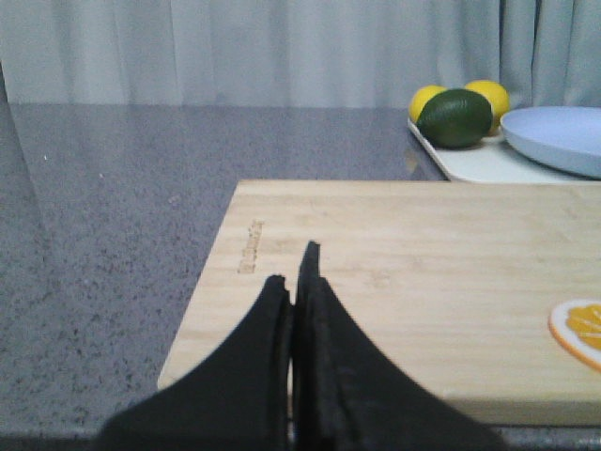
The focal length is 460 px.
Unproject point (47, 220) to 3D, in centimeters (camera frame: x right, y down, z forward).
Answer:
(-20.3, 1.3, 37.1)

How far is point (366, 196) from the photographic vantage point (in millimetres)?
376

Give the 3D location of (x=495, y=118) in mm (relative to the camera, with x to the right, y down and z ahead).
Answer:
(239, -106, 570)

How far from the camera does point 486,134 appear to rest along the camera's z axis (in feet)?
1.77

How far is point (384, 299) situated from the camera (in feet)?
0.81

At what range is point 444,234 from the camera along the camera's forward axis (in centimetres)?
31.5

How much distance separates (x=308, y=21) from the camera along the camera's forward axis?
2.335 feet

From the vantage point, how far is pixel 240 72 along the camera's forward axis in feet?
2.45

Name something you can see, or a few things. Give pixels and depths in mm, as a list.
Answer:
- plate (562,136): 585 mm
- tray (473,163): 495 mm

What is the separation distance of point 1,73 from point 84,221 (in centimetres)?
54.4

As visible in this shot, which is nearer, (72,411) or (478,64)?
(72,411)

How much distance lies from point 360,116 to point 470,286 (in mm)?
488

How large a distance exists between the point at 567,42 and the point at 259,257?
0.68 metres

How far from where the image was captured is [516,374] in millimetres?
198

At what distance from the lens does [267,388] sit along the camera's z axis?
6.7 centimetres

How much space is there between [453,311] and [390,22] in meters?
0.58

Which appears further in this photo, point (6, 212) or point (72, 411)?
point (6, 212)

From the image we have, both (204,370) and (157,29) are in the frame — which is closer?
(204,370)
